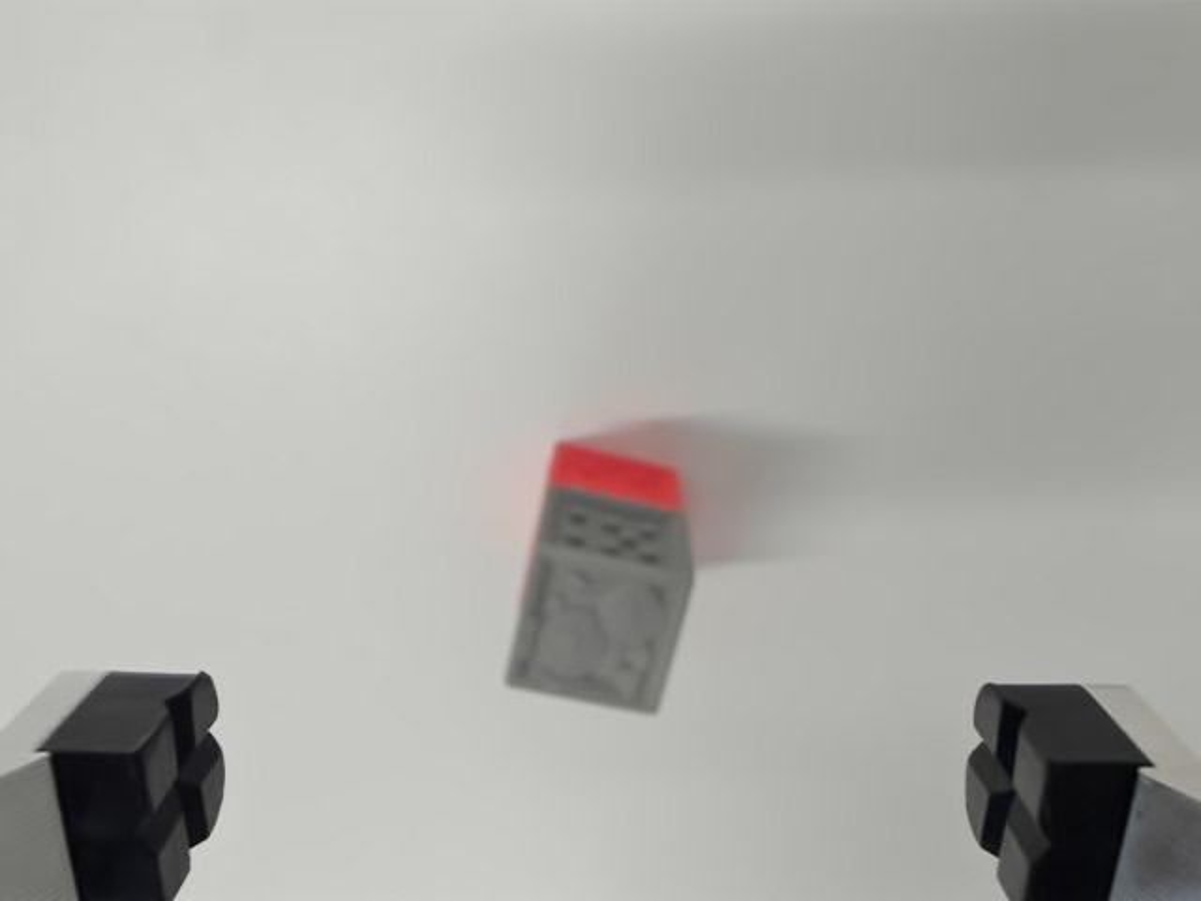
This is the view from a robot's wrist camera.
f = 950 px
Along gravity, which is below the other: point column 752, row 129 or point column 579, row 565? point column 752, row 129
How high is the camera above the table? 381 millimetres
